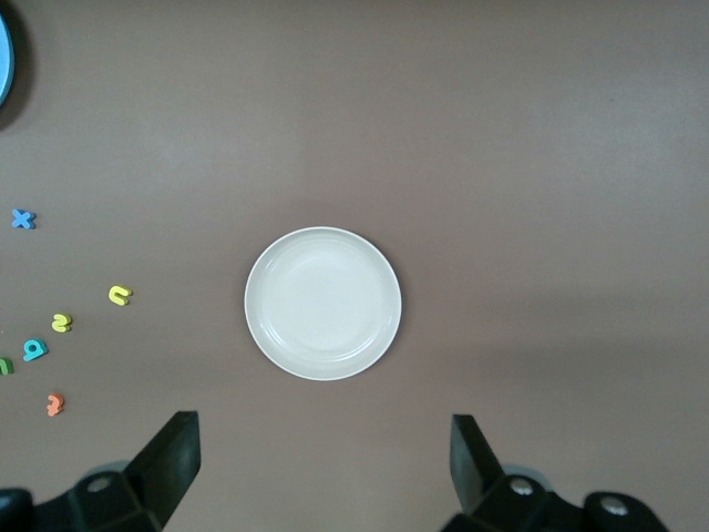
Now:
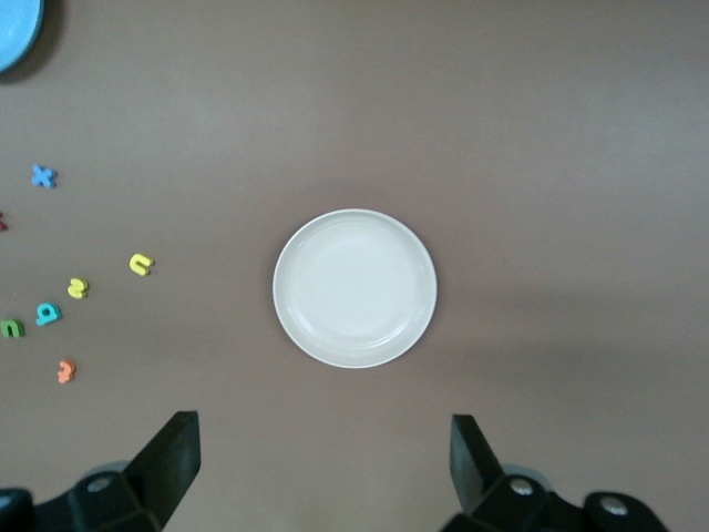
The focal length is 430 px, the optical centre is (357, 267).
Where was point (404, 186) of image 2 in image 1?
[363, 202]
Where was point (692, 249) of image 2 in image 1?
[646, 240]
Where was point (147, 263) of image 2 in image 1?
[126, 293]
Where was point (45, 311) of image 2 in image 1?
[32, 348]
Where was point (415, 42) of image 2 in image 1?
[361, 66]
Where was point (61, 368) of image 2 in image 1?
[50, 401]
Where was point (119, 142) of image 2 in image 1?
[91, 181]
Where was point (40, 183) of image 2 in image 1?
[20, 226]
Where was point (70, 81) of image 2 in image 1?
[43, 128]
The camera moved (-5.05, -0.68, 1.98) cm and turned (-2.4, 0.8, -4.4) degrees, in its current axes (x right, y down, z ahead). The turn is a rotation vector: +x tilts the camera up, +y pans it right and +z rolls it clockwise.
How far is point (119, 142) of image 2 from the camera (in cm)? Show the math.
In image 1: (91, 181)
Lens distortion: small
With the camera's turn undone = (91, 181) rotated by (2.4, -0.8, 4.4) degrees = (88, 140)
Shift in x = 88 - 119 = -31 px
Pixels from centre = 88 - 357 = -269 px
Depth = (focal length * move right - pixels from centre * move ahead) / shift = (430 * (-5.05) - (-269) * 1.98) / (-31) = (-2171.5 - (-532.62)) / (-31) = -1638.88 / (-31) = 52.9 cm
